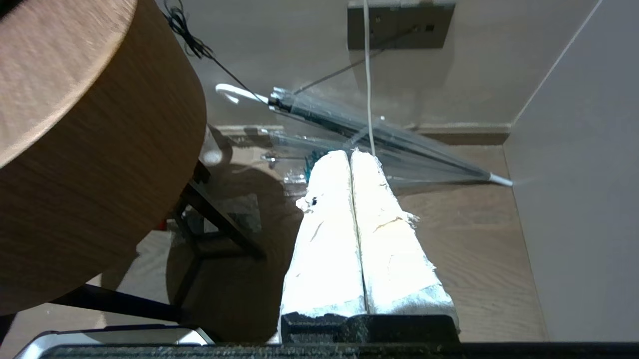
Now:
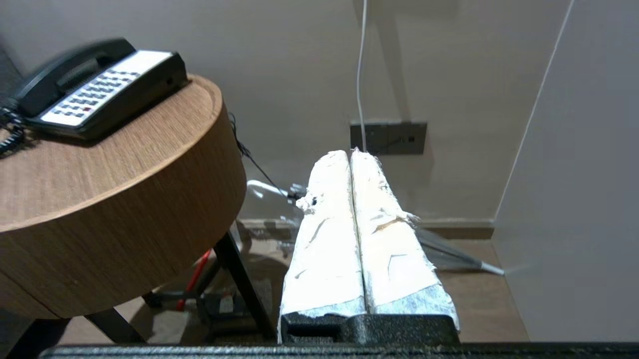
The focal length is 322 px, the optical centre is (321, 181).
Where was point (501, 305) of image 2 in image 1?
[504, 218]
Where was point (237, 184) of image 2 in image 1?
[189, 120]
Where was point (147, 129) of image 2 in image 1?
[14, 48]
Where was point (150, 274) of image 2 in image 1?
[81, 266]
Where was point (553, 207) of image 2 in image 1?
[602, 127]
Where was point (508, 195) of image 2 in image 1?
[537, 100]
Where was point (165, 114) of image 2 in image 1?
[44, 15]
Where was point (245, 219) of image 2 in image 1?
[221, 126]
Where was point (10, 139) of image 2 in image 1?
out of view
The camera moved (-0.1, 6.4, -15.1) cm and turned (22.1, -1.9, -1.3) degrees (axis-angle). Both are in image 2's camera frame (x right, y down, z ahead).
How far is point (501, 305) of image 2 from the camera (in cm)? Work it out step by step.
In image 1: (504, 218)
Lens distortion: small
With the camera's turn undone = (504, 218) rotated by (-22.1, 1.9, 1.3) degrees = (542, 365)
Parallax in y = 365 − 305 = 60 px
Pixels from centre = 365 − 181 = 184 px
Depth = (focal length × move down − pixels from centre × move ahead) ÷ parallax = (322 × 6.4 − 184 × (-15.1)) ÷ 60 = (2060.8 − (-2778.4)) ÷ 60 = 4839.2 ÷ 60 = 80.7 cm
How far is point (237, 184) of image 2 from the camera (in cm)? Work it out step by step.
In image 1: (189, 120)
Lens distortion: small
With the camera's turn undone = (189, 120) rotated by (-22.1, 1.9, 1.3) degrees = (201, 243)
Parallax in y = 243 − 184 = 59 px
Pixels from centre = 243 − 181 = 62 px
Depth = (focal length × move down − pixels from centre × move ahead) ÷ parallax = (322 × 6.4 − 62 × (-15.1)) ÷ 59 = (2060.8 − (-936.2)) ÷ 59 = 2997 ÷ 59 = 50.8 cm
